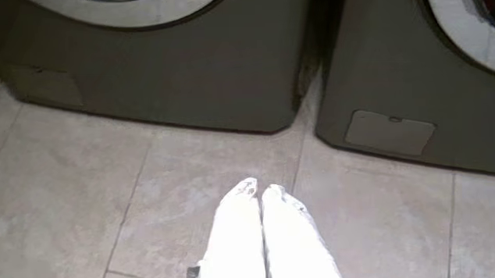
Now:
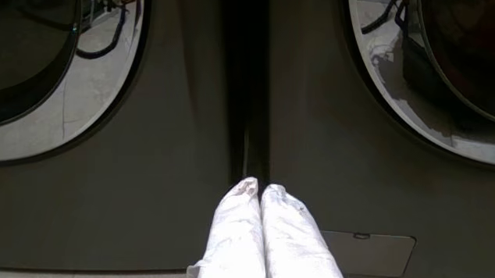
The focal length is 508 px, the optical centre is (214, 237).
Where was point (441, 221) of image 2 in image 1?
[460, 114]
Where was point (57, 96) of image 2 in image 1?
out of view
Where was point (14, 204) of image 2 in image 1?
[124, 62]
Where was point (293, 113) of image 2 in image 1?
[363, 16]
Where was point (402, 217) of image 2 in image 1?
[430, 107]
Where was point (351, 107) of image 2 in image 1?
[409, 17]
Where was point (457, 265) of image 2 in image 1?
[465, 151]
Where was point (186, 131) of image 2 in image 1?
[275, 20]
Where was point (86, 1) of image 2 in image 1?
out of view
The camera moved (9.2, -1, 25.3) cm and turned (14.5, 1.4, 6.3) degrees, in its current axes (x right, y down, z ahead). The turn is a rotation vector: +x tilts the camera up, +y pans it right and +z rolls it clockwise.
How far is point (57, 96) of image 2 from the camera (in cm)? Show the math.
Same point in image 1: out of view, so can't triangulate
Estimated depth ~ 62.9 cm
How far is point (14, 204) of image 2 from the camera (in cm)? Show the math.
Same point in image 1: (124, 62)
Lens distortion: small
With the camera's turn undone = (124, 62) rotated by (-14.5, -1.4, -6.3) degrees = (105, 207)
Disparity in x = 105 - 14 = 91 px
Pixels from centre = 105 - 214 = -109 px
Depth = (focal length * move right - pixels from centre * move ahead) / disparity = (508 * 9.2 - (-109) * 25.3) / 91 = (4673.6 - (-2757.7)) / 91 = 7431.3 / 91 = 81.7 cm
